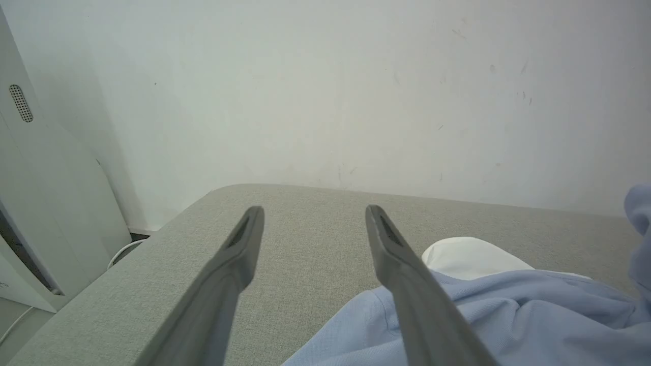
What margin of depth does the spot at 463,37 have over the garment at pixel 509,315? Measure in mm. A rough figure will do. Answer: 325 mm.
Let me know the depth of the pale cabinet at pixel 46,214. Measure in mm. A rough figure will do. Answer: 619 mm.
Verify: the spot at 544,110 has smaller depth from the camera than the spot at 345,233. (yes/no) Answer: No.
